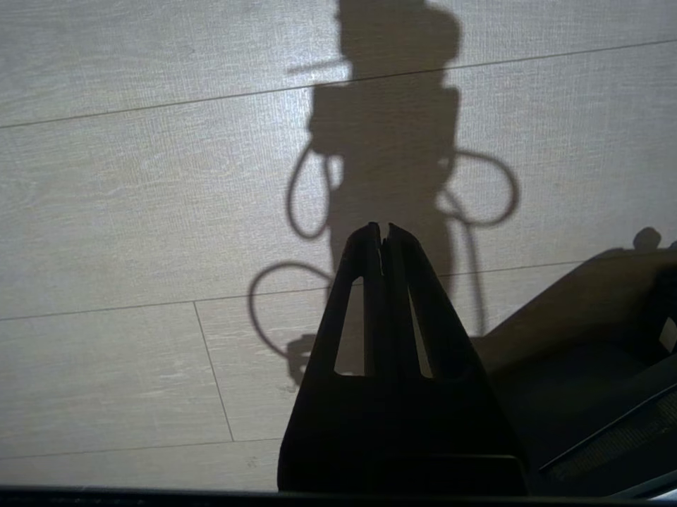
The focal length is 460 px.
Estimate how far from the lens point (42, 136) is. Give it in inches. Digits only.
16.7
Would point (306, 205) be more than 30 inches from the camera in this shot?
no
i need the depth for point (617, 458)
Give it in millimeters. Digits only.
280
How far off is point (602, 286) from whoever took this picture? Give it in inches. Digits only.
18.3
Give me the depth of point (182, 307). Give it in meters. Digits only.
0.486
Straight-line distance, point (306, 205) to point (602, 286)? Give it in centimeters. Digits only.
31.1
